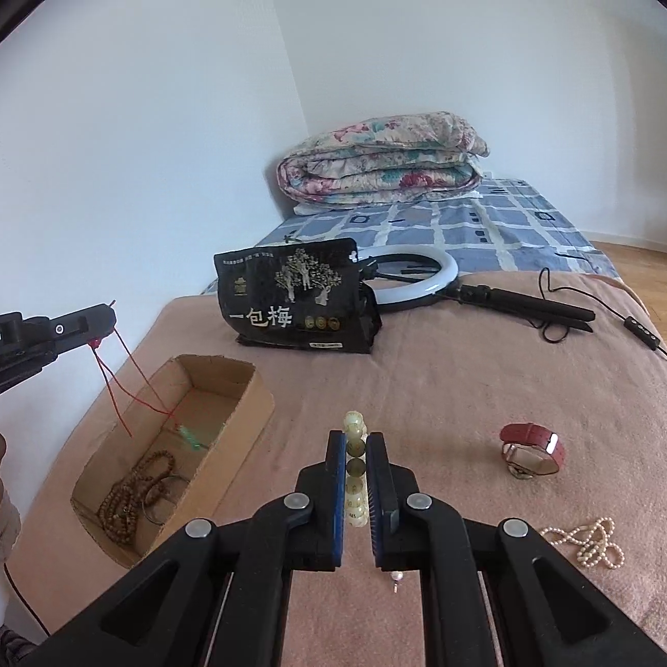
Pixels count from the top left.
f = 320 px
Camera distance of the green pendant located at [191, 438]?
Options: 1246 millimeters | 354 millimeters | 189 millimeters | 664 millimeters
354 millimeters
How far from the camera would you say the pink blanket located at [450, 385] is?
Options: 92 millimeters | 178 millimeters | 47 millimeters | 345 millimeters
345 millimeters
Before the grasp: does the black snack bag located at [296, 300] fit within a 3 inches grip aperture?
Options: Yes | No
No
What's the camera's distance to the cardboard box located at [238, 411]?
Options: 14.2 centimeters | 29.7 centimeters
29.7 centimeters
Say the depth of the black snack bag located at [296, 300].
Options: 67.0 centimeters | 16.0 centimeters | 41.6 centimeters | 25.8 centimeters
41.6 centimeters
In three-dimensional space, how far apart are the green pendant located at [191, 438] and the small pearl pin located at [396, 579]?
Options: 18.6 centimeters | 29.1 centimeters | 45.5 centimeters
29.1 centimeters
